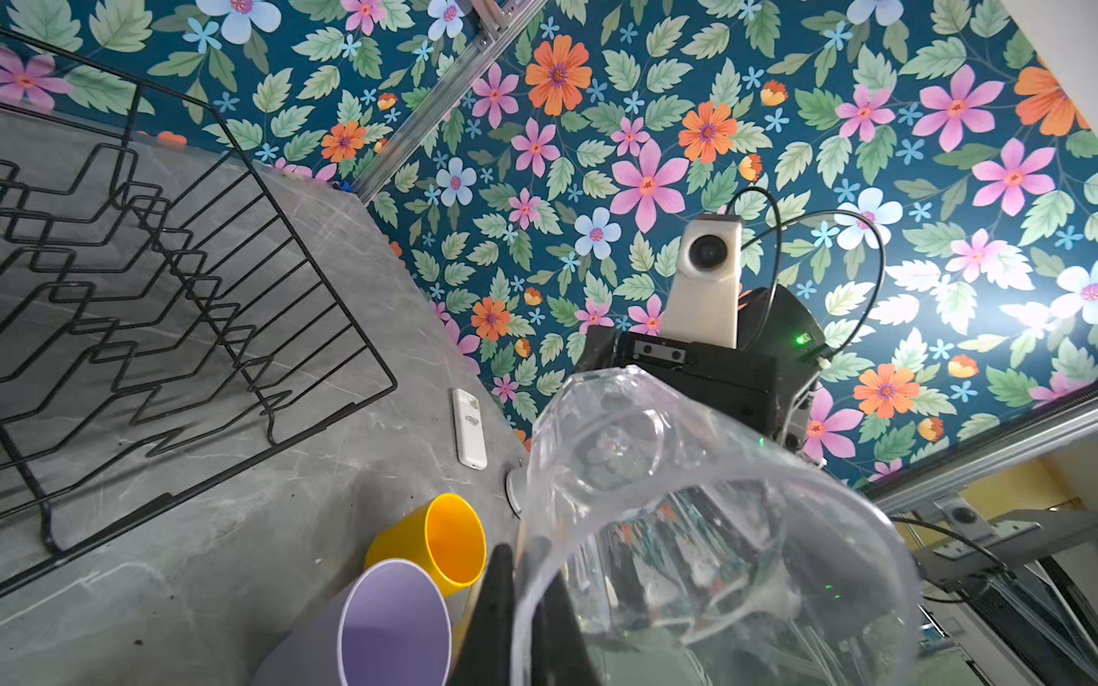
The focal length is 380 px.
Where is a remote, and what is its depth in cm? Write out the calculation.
Position in the image: (466, 408)
Endpoints: (465, 391), (473, 468)
Span in pixels = sqrt((473 - 465)^2 + (468 - 391)^2) = 77 px
True span: about 13.0 cm
Depth = focal length * true span / span in pixels = 380 * 13.0 / 77 = 64.2 cm
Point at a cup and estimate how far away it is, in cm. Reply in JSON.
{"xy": [444, 537], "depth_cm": 40.1}
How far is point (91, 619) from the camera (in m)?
0.231
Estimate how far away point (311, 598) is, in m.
0.331
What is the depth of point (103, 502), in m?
0.261
